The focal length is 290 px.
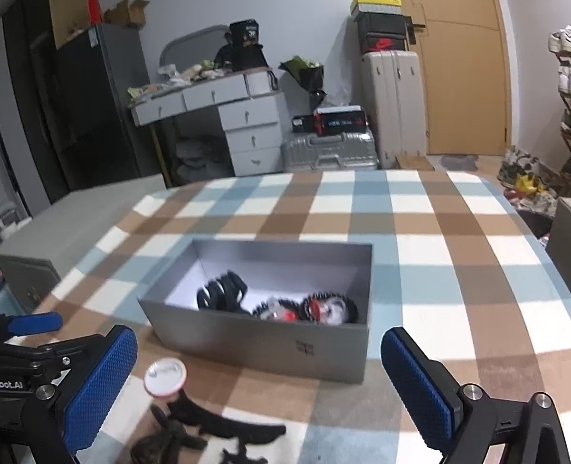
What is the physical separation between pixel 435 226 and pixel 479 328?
7.08 inches

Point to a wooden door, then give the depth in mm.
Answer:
(457, 33), 1461 mm

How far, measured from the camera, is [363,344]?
0.169m

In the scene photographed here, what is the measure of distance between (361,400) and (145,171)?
208.8 cm

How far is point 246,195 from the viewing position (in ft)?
1.814

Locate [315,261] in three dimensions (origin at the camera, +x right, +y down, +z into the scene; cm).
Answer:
(2.7, 2.7, 26.6)

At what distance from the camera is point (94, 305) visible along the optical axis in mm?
318

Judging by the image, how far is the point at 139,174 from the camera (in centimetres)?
185.5

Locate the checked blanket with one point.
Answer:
(467, 295)

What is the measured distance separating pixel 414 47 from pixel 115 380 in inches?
88.71

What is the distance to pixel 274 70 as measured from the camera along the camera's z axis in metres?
1.800

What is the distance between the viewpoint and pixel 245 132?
1651mm

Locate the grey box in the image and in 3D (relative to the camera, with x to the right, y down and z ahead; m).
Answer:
[258, 342], at (-0.019, 0.078, 0.197)

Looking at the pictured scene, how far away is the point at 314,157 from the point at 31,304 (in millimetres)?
1310

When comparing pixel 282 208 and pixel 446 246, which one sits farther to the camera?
pixel 282 208

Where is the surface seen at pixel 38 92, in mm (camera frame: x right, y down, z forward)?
(-2062, -1237, 1608)

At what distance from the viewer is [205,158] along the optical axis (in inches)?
75.54

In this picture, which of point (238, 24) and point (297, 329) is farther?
point (238, 24)

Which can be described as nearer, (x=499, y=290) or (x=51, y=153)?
(x=499, y=290)

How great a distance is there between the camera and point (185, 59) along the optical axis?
1.790 metres

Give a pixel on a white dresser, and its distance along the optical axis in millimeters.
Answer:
(229, 119), 1615 millimeters
